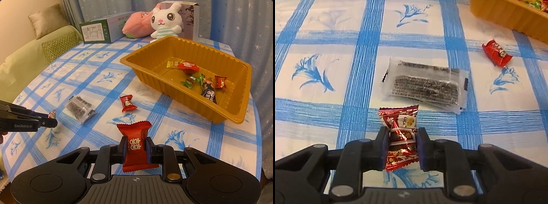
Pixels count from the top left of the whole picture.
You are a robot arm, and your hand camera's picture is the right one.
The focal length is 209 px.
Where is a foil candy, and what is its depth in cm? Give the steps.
Position in the image: (401, 137)
Edge pixels: (398, 107), (402, 167)
Size in pixels = sqrt((402 - 398)^2 + (167 - 107)^2) = 60 px
Real size: about 4.6 cm
Distance = focal length * real size / size in pixels = 209 * 4.6 / 60 = 16.0 cm
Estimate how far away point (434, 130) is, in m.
0.202
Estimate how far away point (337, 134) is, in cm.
19.3
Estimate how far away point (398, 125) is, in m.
0.152
